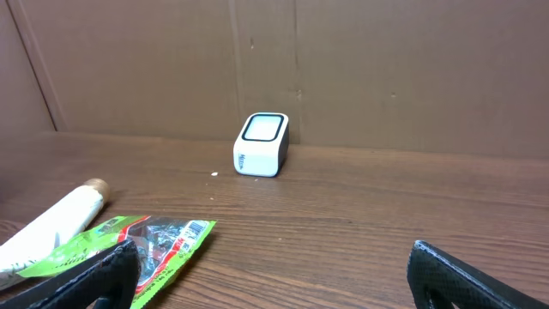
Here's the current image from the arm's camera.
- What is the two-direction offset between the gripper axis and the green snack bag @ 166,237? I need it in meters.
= left 0.135, then down 0.172
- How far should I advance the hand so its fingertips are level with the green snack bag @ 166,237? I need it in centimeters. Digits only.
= 20.3
